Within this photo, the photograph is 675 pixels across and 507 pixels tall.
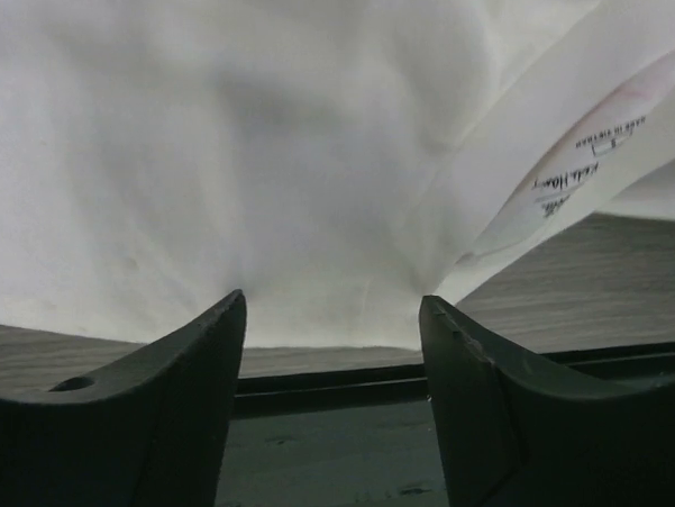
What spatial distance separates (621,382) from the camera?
0.701ft

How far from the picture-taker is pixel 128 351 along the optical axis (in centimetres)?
16.7

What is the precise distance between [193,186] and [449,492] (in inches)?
4.65

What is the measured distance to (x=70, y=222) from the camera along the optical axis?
0.143m

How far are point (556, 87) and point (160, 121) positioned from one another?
12.0cm

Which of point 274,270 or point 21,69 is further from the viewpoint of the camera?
point 274,270

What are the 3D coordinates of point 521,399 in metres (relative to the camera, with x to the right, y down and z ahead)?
(0.030, 0.024, 0.071)

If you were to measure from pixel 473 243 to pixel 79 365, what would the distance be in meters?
0.152

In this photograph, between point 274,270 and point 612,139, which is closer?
point 612,139

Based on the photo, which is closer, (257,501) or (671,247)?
(671,247)

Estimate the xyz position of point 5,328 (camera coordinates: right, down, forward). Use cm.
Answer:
(-11.7, 2.6, 15.5)

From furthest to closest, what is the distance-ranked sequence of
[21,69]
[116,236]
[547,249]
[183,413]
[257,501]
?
[257,501], [547,249], [116,236], [21,69], [183,413]

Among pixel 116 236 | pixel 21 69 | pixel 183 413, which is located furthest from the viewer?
pixel 116 236

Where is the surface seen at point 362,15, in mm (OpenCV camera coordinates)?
(7, -70, 129)

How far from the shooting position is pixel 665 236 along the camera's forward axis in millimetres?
181

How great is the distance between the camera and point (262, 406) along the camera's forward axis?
18.7cm

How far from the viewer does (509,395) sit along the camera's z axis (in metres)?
0.076

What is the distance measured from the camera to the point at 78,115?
0.130m

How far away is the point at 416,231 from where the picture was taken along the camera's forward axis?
15.7cm

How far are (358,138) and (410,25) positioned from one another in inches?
1.46

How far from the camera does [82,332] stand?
6.30 inches

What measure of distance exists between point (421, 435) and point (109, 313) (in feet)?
0.482

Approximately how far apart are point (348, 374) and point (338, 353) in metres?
0.013
